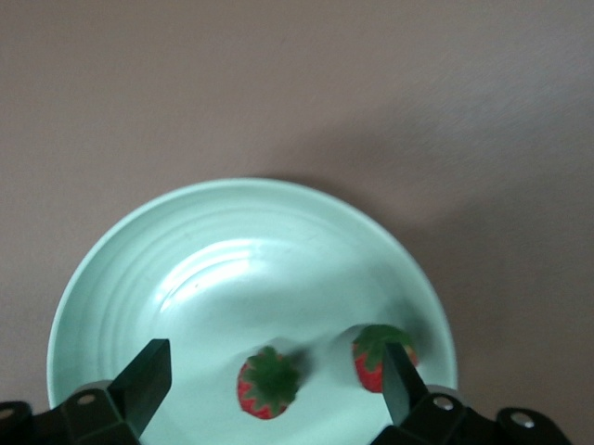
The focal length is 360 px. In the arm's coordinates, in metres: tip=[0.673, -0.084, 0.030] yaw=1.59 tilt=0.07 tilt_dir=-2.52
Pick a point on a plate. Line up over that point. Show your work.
Plate: at (139, 259)
Going straight down, the gripper lands at: (282, 341)
Gap right in the image ~ -0.072 m
Gap up in the image ~ 0.045 m
Image right, in the arm's axes = (cos(yaw), sin(yaw)) = (cos(1.59), sin(1.59)) = (-0.019, 1.000)
Image up, in the arm's axes = (-sin(yaw), cos(yaw)) = (-1.000, -0.019)
Move = gap right * image right + gap up * image up = -0.072 * (-0.019, 1.000) + 0.045 * (-1.000, -0.019) = (-0.044, -0.073) m
Goal = tip + move = (0.673, -0.084) + (-0.044, -0.073) = (0.629, -0.157) m
Length of the move = sqrt((-0.044)**2 + (-0.073)**2) = 0.085 m
Lined up before the move (within 0.02 m)? 0.085 >= 0.02, so no
